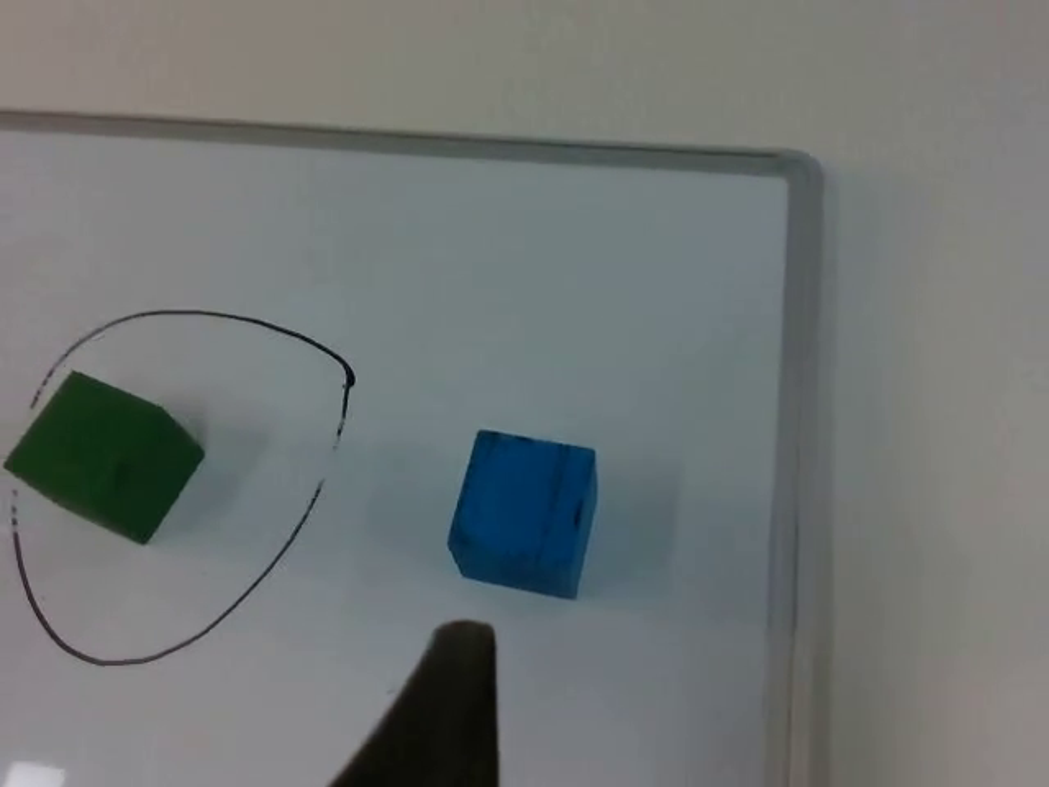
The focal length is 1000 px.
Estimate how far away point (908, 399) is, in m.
0.438
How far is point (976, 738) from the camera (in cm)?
37.4
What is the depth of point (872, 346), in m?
0.451
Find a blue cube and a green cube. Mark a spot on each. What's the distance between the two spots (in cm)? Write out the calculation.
Blue cube: at (525, 514), depth ≈ 37.8 cm
Green cube: at (104, 454), depth ≈ 40.7 cm
Offset across the image ≈ 17.1 cm
Depth offset = 40.7 − 37.8 = 2.9 cm
Distance = √(offset across the image² + depth offset²) = √(17.1² + 2.9²) = 17.3 cm
